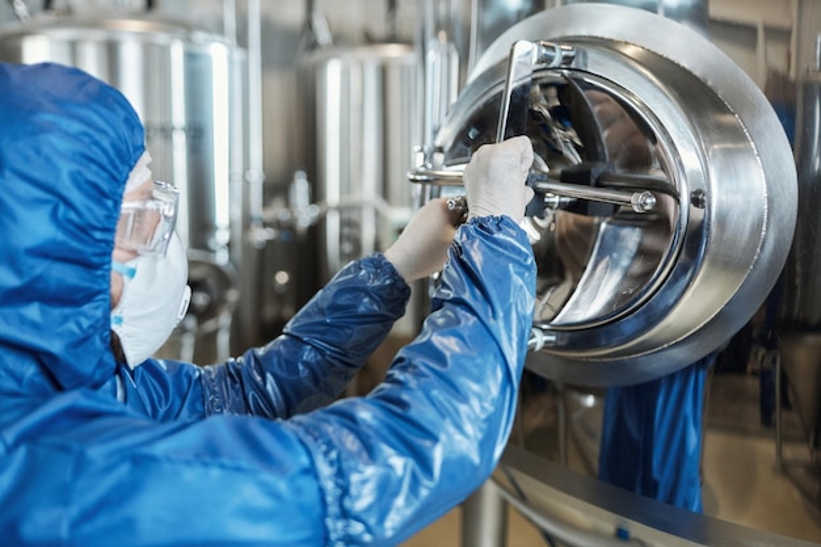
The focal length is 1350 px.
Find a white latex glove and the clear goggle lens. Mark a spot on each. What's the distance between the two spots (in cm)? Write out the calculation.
White latex glove: pixel (500, 179), depth ~ 157.3 cm
Clear goggle lens: pixel (148, 221), depth ~ 153.1 cm
Offset across the image ~ 40.6 cm
Depth offset = 157.3 - 153.1 = 4.2 cm
Straight-line distance = sqrt(offset across the image**2 + depth offset**2) = sqrt(40.6**2 + 4.2**2) = 40.8 cm
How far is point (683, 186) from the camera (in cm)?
162.6
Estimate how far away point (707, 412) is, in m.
1.735
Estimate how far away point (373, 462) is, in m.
1.376
